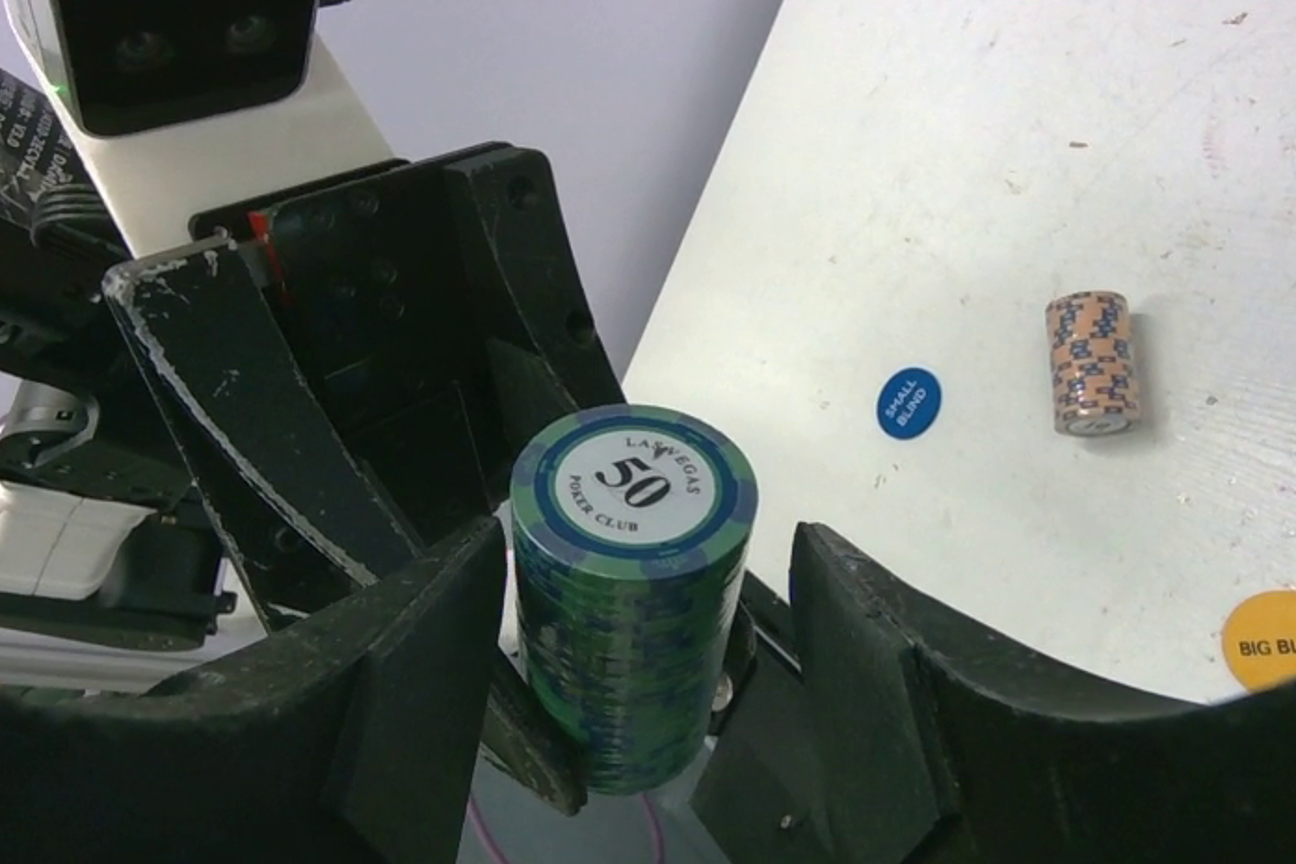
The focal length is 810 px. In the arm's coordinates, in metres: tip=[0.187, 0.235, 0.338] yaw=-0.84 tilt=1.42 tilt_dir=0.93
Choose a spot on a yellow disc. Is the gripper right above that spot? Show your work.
Yellow disc: at (1289, 632)
Spot straight below the gripper: (1294, 691)
Error right in the picture ≈ 0.006 m
Error up in the picture ≈ 0.023 m
Picture right, in the arm's axes = (cos(yaw), sin(yaw)) = (cos(-0.84), sin(-0.84)) = (0.667, -0.745)
Picture up, in the arm's axes = (-sin(yaw), cos(yaw)) = (0.745, 0.667)
Move = error right × picture right + error up × picture up = 0.006 × (0.667, -0.745) + 0.023 × (0.745, 0.667) = (0.021, 0.011) m
New position = tip + move = (0.187, 0.235) + (0.021, 0.011) = (0.208, 0.246) m
Distance to move = √(0.021² + 0.011²) = 0.024 m
Lined up (within 0.02 m)? 0.024 ≥ 0.02, so no
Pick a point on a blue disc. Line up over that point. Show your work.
Blue disc: at (912, 394)
Spot straight below the gripper: (1294, 691)
Error right in the picture ≈ -0.159 m
Error up in the picture ≈ 0.209 m
Picture right, in the arm's axes = (cos(yaw), sin(yaw)) = (cos(-0.84), sin(-0.84)) = (0.667, -0.745)
Picture up, in the arm's axes = (-sin(yaw), cos(yaw)) = (0.745, 0.667)
Move = error right × picture right + error up × picture up = -0.159 × (0.667, -0.745) + 0.209 × (0.745, 0.667) = (0.050, 0.258) m
New position = tip + move = (0.187, 0.235) + (0.050, 0.258) = (0.237, 0.493) m
Distance to move = √(0.050² + 0.258²) = 0.263 m
Lined up before moving (within 0.02 m)? 0.263 ≥ 0.02, so no
